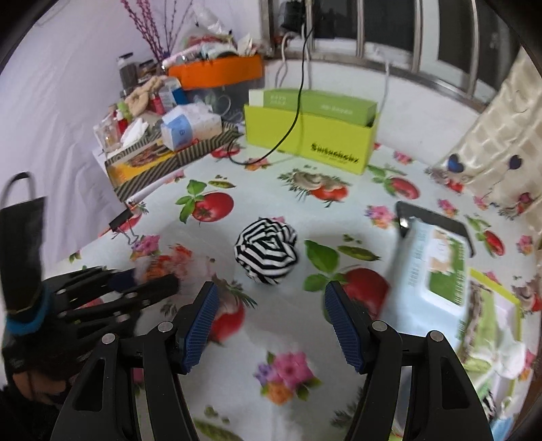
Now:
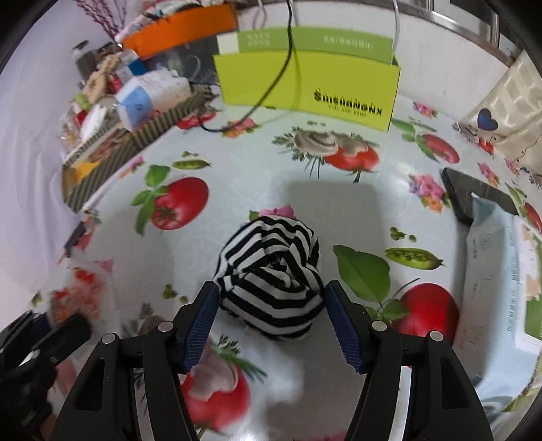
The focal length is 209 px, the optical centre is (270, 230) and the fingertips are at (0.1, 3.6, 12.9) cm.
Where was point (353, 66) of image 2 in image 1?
[339, 128]
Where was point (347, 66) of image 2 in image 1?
[335, 127]
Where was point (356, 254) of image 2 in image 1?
[318, 246]
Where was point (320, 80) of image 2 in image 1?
[316, 135]
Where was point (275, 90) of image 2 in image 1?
[285, 140]
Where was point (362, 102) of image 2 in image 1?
[345, 154]
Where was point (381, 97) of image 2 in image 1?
[357, 150]
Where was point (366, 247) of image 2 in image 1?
[325, 243]
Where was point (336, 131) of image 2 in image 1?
[323, 173]
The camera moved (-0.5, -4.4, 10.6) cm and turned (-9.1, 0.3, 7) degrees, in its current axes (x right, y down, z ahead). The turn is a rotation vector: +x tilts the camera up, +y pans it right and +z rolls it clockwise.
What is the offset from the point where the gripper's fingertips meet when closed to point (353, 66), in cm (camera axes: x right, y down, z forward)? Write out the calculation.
Match in image 1: (339, 128)
Lens distortion: too large to triangulate
Estimated depth ≈ 17.0 cm
Right of the camera ≈ 9.5 cm
Down from the camera ≈ -18.7 cm
From the fingertips = (right, down, depth) − fingertips = (9.5, -18.7, 17.0) − (0.1, 3.6, 12.9) = (9.4, -22.3, 4.1) cm
If I closed now, would that point be between the fingertips? no
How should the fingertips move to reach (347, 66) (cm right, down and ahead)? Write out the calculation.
Match in image 1: (335, 127)
Lens distortion: too large to triangulate
Estimated depth ≈ 17.3 cm
Right of the camera ≈ 8.8 cm
Down from the camera ≈ -18.9 cm
From the fingertips = (right, down, depth) − fingertips = (8.8, -18.9, 17.3) − (0.1, 3.6, 12.9) = (8.7, -22.5, 4.4) cm
If I closed now, would that point be between the fingertips? no
